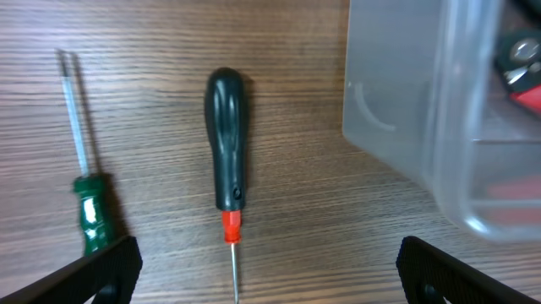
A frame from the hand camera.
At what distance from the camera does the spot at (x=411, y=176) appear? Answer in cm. It's about 18.7 cm away.
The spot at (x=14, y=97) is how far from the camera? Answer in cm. Roughly 14.3 cm.
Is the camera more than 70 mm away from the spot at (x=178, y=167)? Yes
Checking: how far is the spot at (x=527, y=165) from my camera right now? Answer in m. 0.198 m from the camera.
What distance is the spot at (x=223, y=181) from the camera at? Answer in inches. Roughly 6.0 in from the viewpoint.
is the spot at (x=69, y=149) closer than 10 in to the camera Yes
